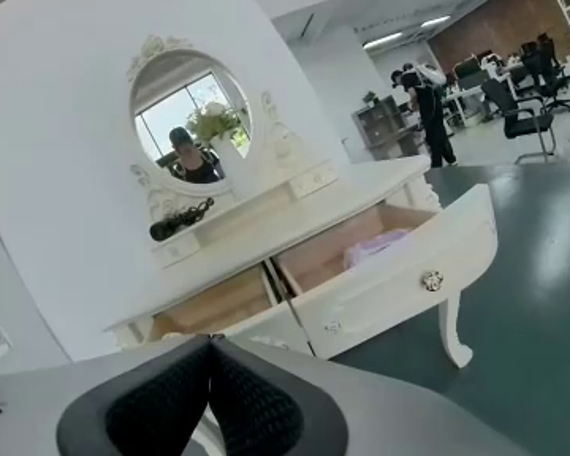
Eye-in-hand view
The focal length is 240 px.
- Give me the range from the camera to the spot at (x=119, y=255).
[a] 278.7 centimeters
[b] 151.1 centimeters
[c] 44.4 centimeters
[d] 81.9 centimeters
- [d]
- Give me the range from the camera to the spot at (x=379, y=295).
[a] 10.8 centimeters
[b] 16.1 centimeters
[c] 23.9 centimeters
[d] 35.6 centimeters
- [d]
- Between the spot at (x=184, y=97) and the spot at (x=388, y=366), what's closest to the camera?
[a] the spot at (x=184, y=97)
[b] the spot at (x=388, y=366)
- [a]
